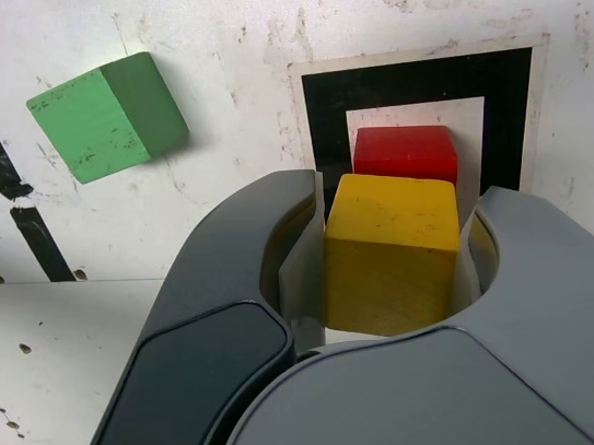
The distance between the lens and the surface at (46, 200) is 253 mm.
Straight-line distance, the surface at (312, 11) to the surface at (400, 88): 50 mm.
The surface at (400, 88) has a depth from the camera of 190 mm.
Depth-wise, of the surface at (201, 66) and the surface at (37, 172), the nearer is the surface at (201, 66).
